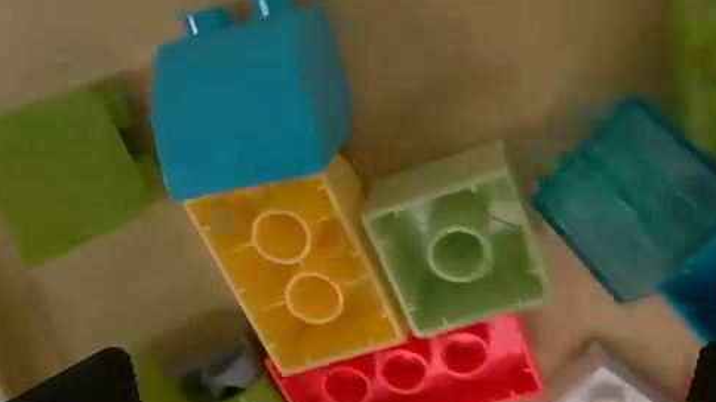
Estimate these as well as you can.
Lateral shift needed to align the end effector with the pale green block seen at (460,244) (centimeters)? 1.0 centimeters to the right
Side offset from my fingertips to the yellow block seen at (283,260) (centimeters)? 2.9 centimeters to the left
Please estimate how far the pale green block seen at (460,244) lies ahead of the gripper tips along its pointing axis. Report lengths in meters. 0.039 meters
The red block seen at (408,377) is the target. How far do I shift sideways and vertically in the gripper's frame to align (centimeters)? 0.2 centimeters to the left, 4.5 centimeters down
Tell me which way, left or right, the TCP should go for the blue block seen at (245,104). Left
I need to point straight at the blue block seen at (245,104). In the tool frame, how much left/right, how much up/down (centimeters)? 3.3 centimeters to the left, 3.4 centimeters up
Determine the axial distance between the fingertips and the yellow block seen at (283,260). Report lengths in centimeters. 3.6 centimeters
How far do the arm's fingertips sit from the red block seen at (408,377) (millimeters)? 63 millimeters
